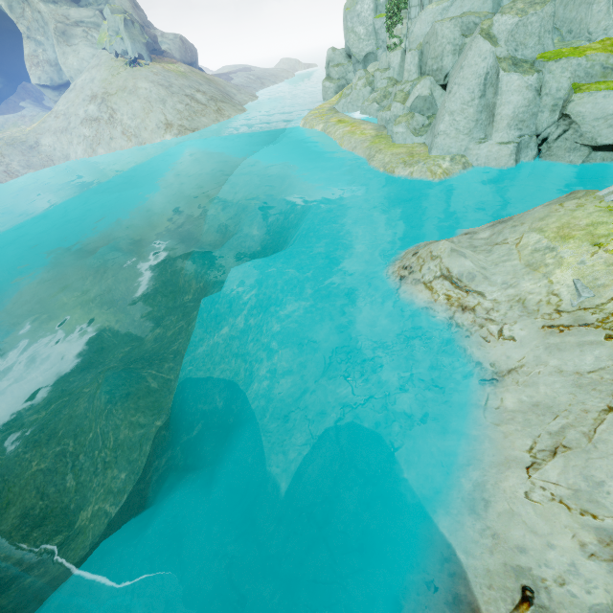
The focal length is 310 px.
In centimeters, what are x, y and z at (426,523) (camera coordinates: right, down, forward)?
(165, 297, 420)

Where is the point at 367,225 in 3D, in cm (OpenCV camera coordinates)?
(220, -292, 1107)

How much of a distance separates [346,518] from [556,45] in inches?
671

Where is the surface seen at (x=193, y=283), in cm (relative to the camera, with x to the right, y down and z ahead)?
(-656, -131, 1786)

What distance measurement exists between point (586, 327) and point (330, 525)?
516 cm

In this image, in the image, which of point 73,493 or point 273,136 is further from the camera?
point 273,136

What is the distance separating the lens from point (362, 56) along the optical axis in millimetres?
29047

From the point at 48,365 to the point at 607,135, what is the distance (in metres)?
28.5

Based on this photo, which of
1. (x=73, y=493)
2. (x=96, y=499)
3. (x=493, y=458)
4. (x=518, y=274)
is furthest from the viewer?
(x=73, y=493)

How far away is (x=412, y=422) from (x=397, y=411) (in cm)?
31

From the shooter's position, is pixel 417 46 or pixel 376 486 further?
pixel 417 46

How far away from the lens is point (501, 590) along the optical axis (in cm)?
333

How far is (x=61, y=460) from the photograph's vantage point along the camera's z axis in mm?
12500

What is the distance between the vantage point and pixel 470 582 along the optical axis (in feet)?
11.5

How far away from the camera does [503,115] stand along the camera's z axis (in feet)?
37.3

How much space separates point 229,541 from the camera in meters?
5.21

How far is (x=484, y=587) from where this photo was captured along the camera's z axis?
341 centimetres

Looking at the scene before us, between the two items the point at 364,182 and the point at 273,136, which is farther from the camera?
the point at 273,136

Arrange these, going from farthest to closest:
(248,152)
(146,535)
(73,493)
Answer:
1. (248,152)
2. (73,493)
3. (146,535)

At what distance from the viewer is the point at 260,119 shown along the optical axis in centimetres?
3734

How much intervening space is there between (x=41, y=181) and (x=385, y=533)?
38960mm

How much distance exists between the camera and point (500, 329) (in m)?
5.93

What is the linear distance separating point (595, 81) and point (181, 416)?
17350mm
